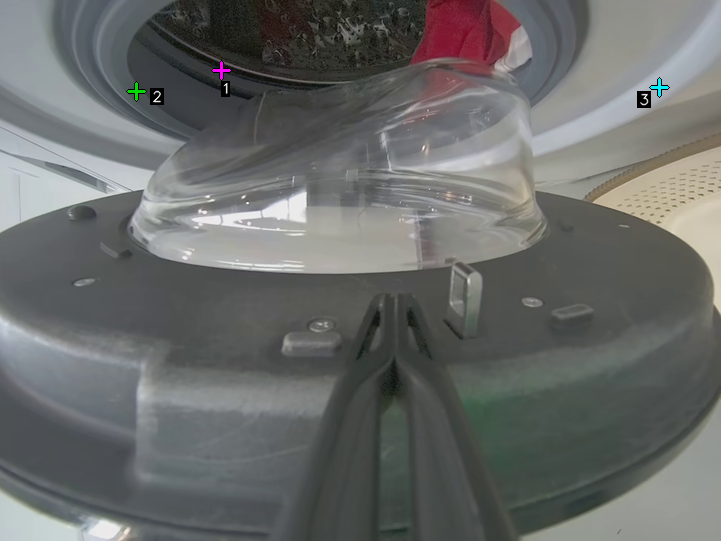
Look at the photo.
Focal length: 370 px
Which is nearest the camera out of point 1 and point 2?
point 2
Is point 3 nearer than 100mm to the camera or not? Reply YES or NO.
NO
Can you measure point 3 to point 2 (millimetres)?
350
